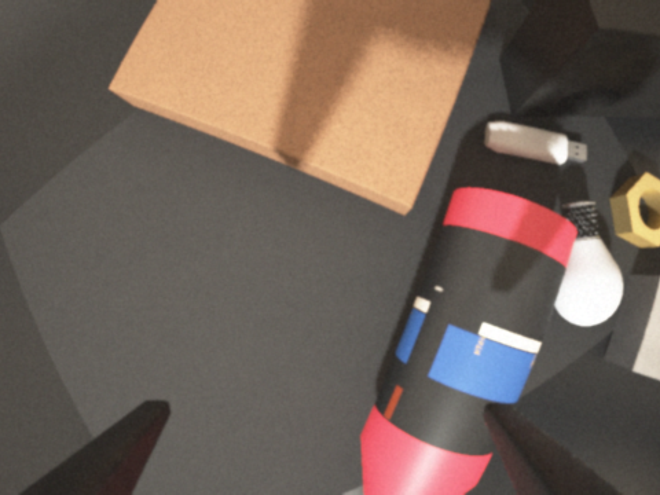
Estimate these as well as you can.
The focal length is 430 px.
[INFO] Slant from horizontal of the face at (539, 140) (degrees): 0 deg
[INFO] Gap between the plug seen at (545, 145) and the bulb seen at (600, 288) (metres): 0.021 meters
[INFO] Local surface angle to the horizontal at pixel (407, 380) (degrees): 54 deg
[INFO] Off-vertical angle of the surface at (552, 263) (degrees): 63 deg
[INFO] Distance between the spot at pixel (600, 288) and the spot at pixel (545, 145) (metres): 0.071 meters
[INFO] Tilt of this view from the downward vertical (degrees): 5 deg
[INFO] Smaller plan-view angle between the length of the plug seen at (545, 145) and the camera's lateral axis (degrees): 8 deg
